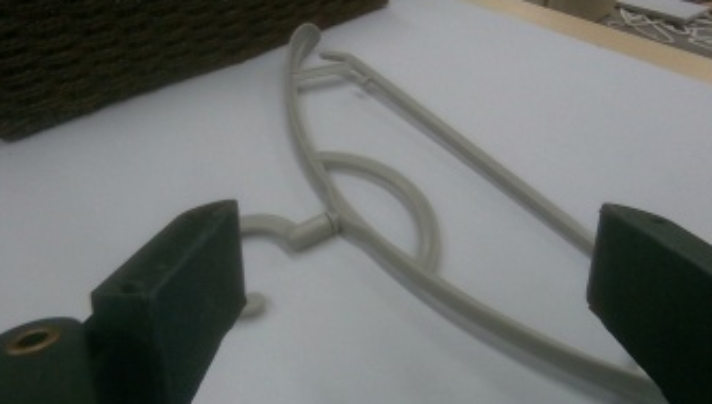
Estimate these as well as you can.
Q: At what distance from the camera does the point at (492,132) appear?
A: 13 inches
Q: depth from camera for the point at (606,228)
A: 4 inches
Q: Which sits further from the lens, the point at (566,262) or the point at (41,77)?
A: the point at (41,77)
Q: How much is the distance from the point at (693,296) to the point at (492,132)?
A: 10 inches
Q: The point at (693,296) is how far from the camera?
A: 3 inches
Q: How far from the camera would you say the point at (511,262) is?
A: 9 inches
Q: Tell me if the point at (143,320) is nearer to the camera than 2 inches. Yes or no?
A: no
